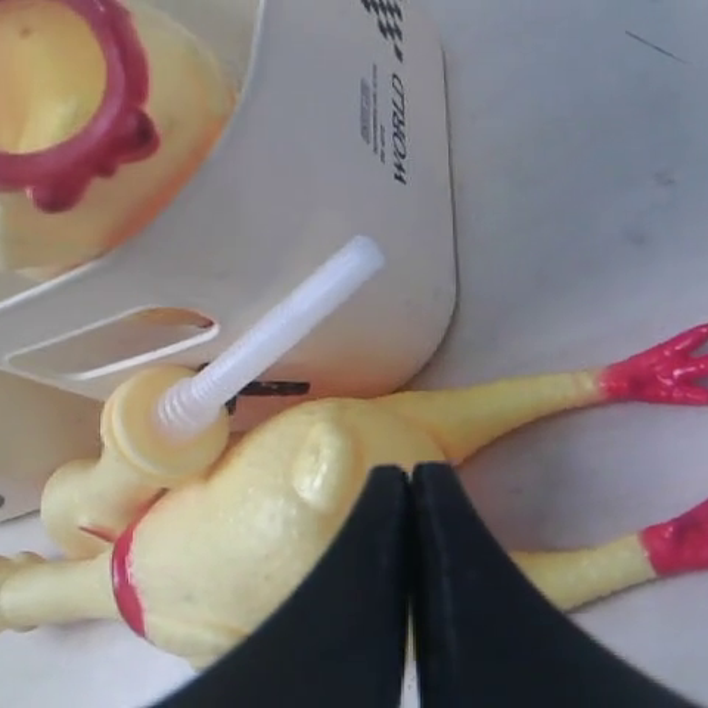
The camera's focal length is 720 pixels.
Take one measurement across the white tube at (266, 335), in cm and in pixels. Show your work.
Physical span ~ 1.2 cm
Opposite edges: (256, 323), (283, 355)
Span in the image = sqrt((283 - 256)**2 + (355 - 323)**2) = 42 px
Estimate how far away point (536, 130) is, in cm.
32.3
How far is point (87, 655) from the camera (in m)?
0.332
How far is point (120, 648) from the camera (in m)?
0.324
